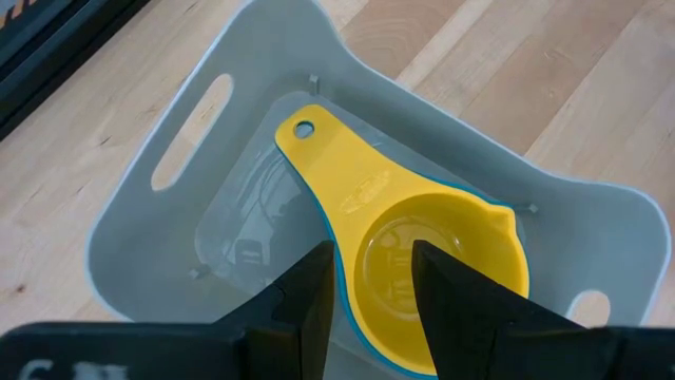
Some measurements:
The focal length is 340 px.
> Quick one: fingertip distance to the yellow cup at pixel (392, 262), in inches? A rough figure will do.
Something like 3 in.
